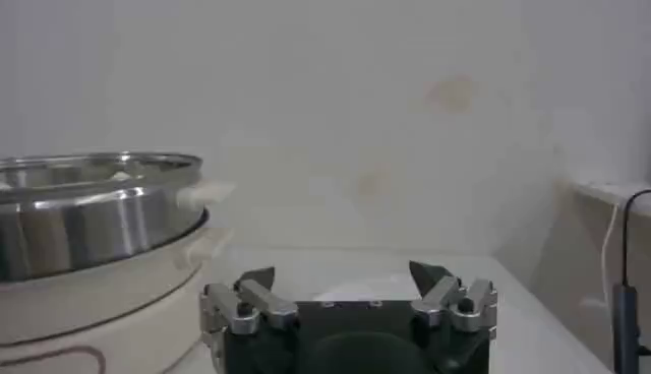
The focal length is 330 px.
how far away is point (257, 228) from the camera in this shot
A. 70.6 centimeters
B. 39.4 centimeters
A

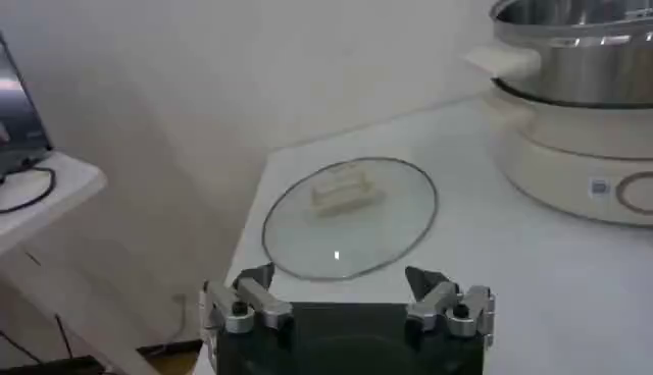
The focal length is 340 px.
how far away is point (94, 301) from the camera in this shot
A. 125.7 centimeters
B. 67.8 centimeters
A

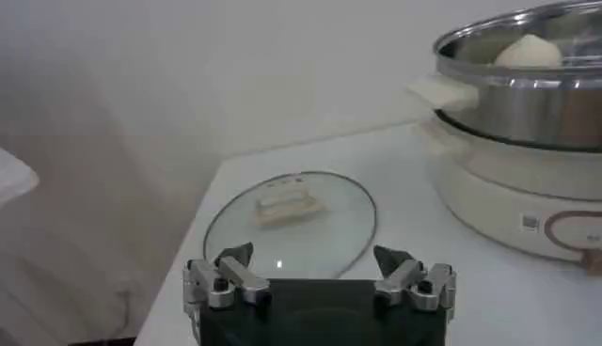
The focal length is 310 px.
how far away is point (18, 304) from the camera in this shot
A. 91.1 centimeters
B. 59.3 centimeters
A

